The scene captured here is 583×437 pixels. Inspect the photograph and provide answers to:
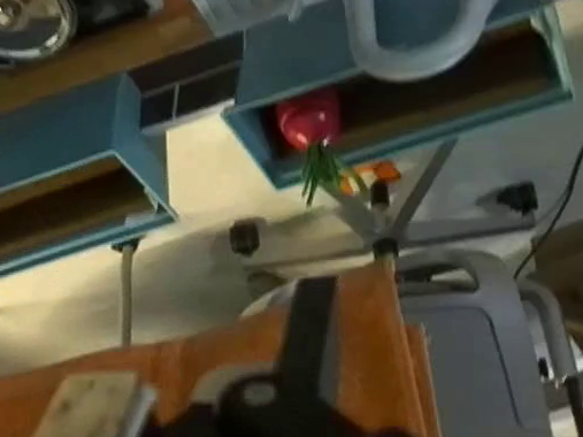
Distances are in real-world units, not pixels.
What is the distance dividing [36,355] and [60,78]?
133.1 cm

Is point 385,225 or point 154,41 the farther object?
point 385,225

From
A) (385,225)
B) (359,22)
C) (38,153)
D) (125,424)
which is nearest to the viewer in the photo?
(125,424)

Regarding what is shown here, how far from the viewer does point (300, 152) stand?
0.69 meters

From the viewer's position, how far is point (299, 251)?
5.786 feet

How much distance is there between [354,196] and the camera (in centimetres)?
154.0

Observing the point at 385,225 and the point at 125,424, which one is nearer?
the point at 125,424

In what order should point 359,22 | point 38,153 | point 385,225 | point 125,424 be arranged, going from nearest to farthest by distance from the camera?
1. point 125,424
2. point 359,22
3. point 38,153
4. point 385,225

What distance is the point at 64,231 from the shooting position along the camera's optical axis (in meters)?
0.75

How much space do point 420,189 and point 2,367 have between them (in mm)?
1073

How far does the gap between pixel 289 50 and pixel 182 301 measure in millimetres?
1275

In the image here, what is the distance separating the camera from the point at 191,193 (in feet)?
5.38

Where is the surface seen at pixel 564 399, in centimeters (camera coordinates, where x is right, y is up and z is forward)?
(43.2, -29.0, 129.3)

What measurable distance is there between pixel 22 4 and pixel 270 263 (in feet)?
3.71

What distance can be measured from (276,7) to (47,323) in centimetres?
133.4

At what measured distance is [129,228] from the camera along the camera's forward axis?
2.406 feet

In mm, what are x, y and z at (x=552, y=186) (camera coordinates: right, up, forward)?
(533, 65, 1668)

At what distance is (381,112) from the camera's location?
67.2cm

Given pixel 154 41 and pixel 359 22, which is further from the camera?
pixel 154 41

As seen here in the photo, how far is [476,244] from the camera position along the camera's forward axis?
169.9 centimetres

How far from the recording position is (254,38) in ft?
2.33

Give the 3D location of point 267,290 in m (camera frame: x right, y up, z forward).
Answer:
(-0.047, -0.153, 1.830)

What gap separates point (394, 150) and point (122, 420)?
58.1 cm
